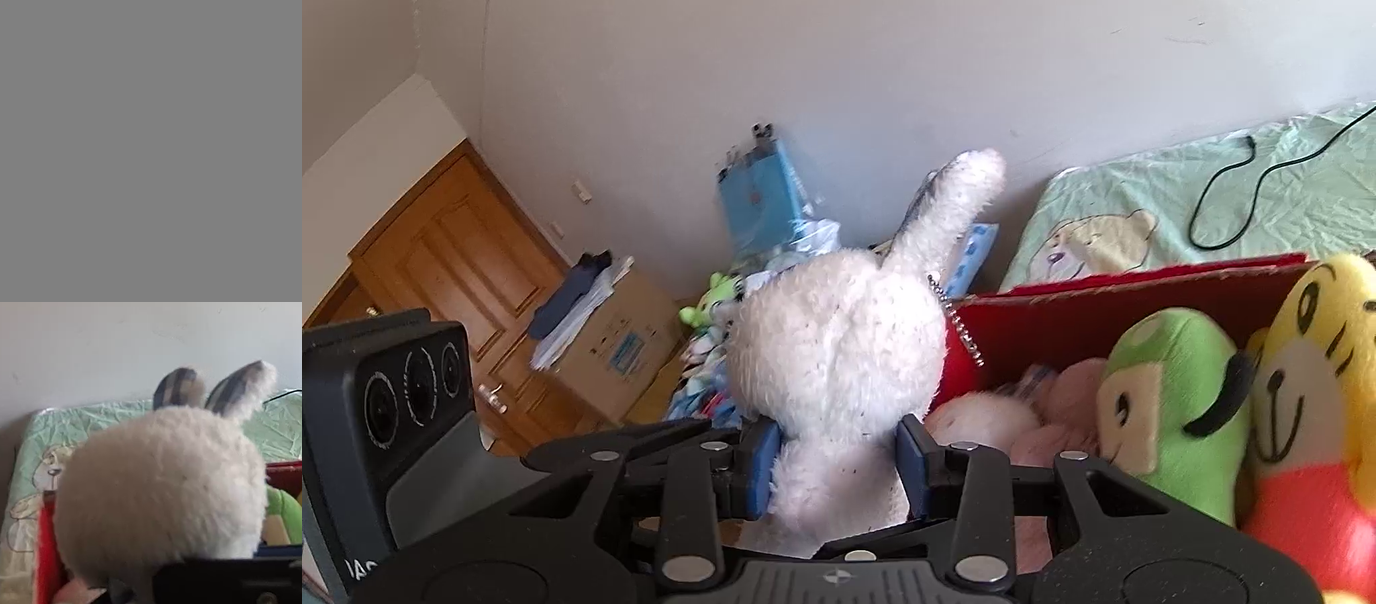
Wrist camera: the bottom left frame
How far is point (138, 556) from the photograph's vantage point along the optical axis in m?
0.107

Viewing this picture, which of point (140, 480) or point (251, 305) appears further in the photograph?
point (251, 305)

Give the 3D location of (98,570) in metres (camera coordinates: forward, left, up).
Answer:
(0.116, 0.017, -0.036)

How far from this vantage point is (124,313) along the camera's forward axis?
2.081ft

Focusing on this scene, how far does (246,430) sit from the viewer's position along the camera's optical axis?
62.7 cm

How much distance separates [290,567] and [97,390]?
0.657 m

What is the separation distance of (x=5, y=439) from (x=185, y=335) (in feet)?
1.299

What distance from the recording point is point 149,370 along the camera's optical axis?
27.65 inches

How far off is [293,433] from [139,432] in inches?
22.22

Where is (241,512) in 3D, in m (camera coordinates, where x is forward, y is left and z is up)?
(0.107, -0.026, -0.017)

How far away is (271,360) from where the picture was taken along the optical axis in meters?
0.727

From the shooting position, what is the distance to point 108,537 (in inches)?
4.40

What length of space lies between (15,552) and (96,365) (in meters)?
0.376

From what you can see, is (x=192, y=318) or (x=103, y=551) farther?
(x=192, y=318)

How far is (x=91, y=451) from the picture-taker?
0.120m

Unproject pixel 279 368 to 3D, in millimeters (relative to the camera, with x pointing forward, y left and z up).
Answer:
(739, -254, 177)

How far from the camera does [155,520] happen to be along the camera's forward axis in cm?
10.6

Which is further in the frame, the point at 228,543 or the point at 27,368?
the point at 27,368

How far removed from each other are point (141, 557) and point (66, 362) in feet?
2.010

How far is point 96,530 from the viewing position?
114mm

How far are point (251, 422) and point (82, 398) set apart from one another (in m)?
0.315
